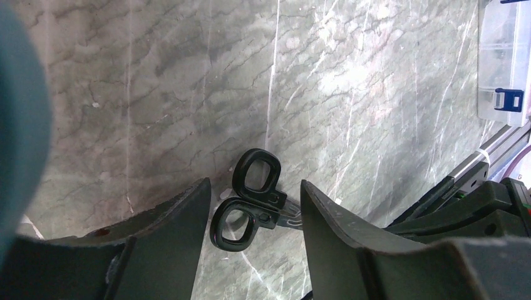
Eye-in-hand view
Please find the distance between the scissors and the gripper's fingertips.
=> 0.020 m
